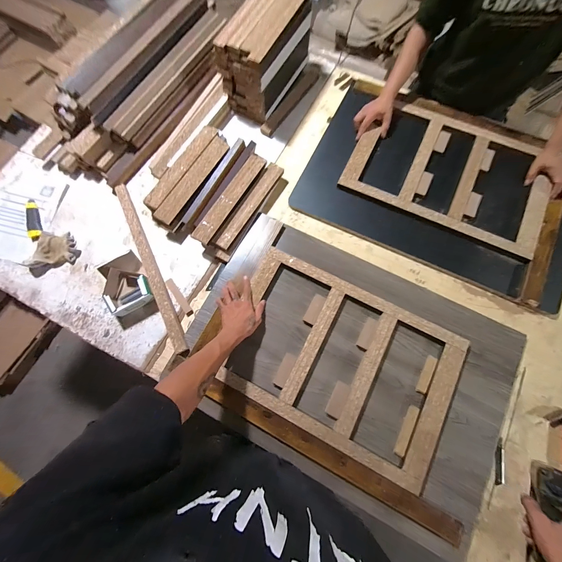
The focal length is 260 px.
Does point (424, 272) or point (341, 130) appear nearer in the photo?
point (424, 272)

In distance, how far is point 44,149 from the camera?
30.76 inches

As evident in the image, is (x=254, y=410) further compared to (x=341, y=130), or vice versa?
(x=341, y=130)

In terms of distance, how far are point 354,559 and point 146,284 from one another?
2.177 ft

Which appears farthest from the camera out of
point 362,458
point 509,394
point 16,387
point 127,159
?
point 16,387

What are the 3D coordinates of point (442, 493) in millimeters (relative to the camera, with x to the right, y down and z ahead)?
(355, 468, 564)

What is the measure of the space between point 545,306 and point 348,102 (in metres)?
0.838

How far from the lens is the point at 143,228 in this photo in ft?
2.448

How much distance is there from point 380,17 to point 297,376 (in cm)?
193.8

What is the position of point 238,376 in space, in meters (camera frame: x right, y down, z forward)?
(-0.105, 0.236, 0.630)

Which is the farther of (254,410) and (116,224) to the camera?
(116,224)

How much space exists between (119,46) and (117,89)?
11.4 cm

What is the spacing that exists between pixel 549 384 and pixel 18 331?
2.043 m

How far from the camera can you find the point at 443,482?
570 millimetres

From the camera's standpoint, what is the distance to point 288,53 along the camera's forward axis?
0.741 metres

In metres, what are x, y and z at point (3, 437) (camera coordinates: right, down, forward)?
(-1.356, 0.766, 1.251)

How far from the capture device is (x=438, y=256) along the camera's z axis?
2.437ft

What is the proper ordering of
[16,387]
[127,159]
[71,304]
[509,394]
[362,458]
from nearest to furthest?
1. [362,458]
2. [509,394]
3. [71,304]
4. [127,159]
5. [16,387]

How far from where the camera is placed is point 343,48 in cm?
152.2

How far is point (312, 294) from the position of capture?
0.687 meters

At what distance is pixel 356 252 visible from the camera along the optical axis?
2.434 feet

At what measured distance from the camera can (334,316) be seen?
26.19 inches

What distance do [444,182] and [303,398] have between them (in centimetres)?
72.7
